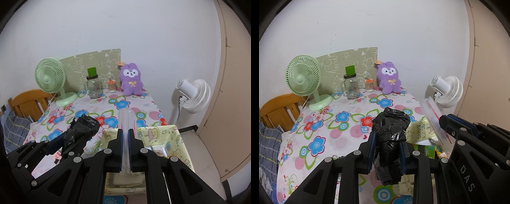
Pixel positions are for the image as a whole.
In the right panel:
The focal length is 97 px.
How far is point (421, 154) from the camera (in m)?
0.074
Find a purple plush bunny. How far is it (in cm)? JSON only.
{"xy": [389, 78], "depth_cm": 54.6}
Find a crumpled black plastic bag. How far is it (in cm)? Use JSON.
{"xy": [390, 138], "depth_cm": 9.6}
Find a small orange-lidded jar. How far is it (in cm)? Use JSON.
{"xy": [368, 85], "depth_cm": 57.9}
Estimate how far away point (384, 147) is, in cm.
9.4
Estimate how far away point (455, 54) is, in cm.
67.1
